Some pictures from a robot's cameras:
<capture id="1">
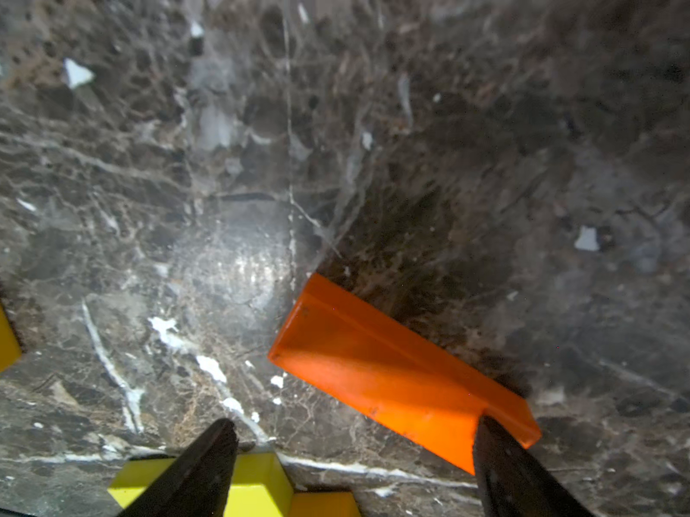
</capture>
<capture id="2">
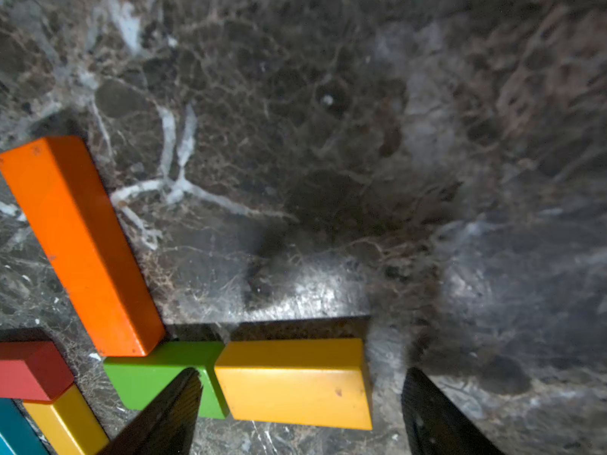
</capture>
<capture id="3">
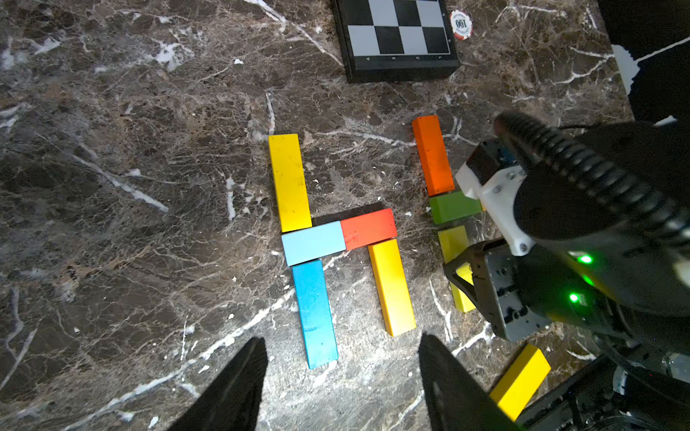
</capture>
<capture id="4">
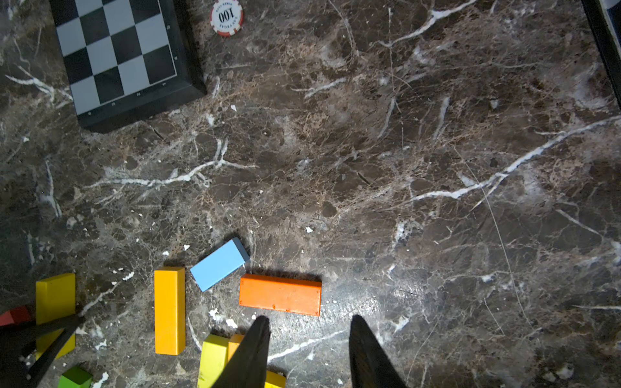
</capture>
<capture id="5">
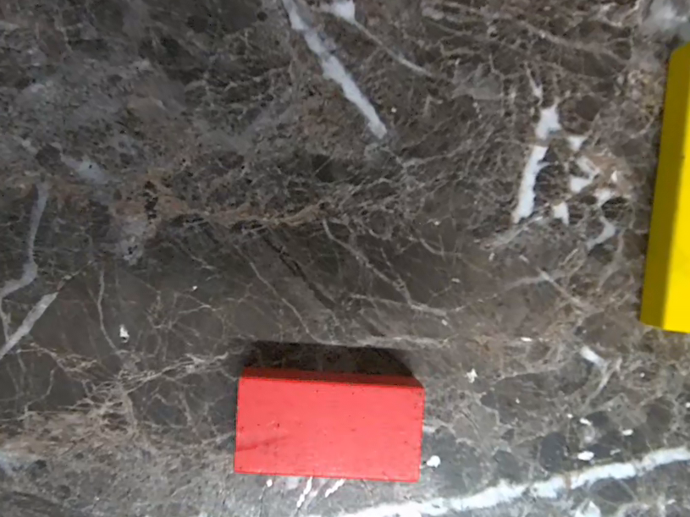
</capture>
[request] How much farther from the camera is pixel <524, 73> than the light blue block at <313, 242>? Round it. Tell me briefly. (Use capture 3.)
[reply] Depth-wise, pixel <524, 73> exceeds the light blue block at <313, 242> by 0.13 meters.
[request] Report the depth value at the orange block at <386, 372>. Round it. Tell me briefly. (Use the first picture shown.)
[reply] The estimated depth of the orange block at <386, 372> from the camera is 0.09 meters.
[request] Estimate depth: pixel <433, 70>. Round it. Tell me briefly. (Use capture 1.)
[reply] The range from the camera to pixel <433, 70> is 0.07 meters.
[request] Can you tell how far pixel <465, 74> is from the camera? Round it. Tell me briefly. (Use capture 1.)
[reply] Along the camera's viewing axis, pixel <465, 74> is 0.07 meters out.
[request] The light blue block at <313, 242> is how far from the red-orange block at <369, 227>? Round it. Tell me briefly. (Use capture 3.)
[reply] The red-orange block at <369, 227> and the light blue block at <313, 242> are 0.06 meters apart.
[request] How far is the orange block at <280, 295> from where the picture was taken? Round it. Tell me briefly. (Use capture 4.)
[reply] Seen from the camera, the orange block at <280, 295> lies at a depth of 0.23 meters.
